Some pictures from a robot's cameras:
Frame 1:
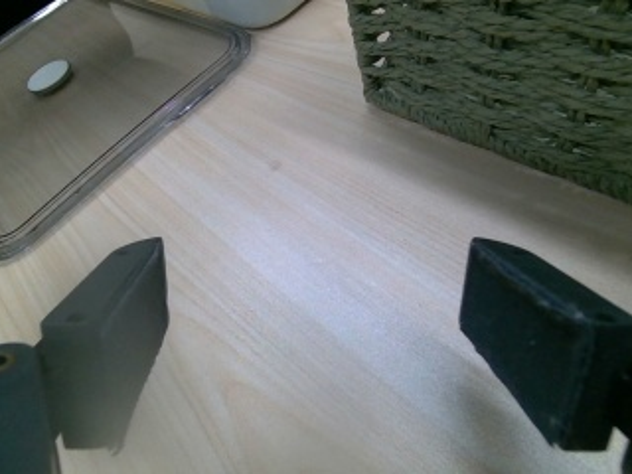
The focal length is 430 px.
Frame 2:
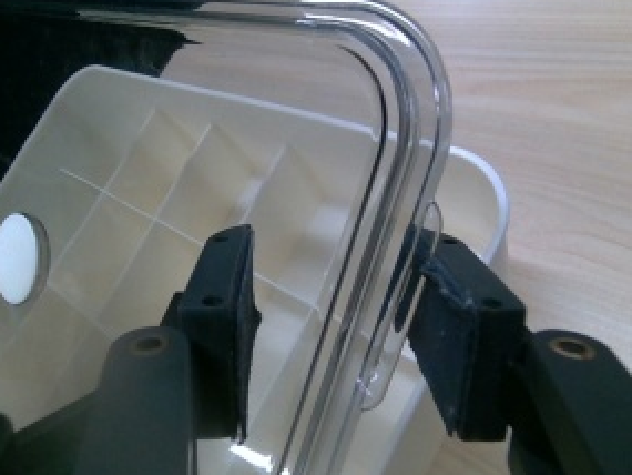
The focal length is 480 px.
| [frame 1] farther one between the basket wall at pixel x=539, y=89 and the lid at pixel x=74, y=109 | The lid. |
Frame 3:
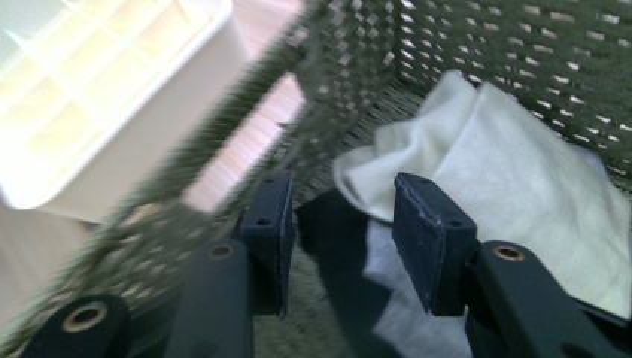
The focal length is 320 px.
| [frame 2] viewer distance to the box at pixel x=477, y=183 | 16.4 centimetres. |
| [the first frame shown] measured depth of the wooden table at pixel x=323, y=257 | 16.2 centimetres. |
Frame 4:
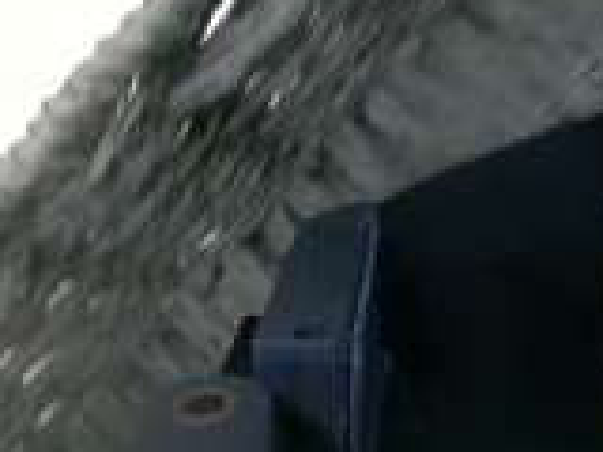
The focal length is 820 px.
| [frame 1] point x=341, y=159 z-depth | 18.8 centimetres. |
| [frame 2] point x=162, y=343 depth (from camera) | 7.0 centimetres. |
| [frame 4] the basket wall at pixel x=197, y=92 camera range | 10.5 centimetres. |
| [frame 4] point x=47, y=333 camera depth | 12.5 centimetres. |
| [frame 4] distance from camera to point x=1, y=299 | 11.0 centimetres. |
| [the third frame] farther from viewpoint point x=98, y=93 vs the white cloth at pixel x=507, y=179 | Point x=98, y=93. |
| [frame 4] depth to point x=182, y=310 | 15.5 centimetres. |
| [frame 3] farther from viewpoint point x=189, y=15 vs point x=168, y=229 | Point x=189, y=15. |
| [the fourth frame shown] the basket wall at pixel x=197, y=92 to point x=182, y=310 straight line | 6.0 centimetres. |
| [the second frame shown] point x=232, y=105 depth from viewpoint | 22.9 centimetres. |
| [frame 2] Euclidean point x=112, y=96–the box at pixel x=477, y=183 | 24.1 centimetres. |
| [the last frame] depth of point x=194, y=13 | 9.6 centimetres. |
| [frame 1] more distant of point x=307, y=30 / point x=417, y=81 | Point x=307, y=30. |
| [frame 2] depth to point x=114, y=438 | 5.3 centimetres. |
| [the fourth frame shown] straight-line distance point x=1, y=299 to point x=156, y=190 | 2.4 centimetres. |
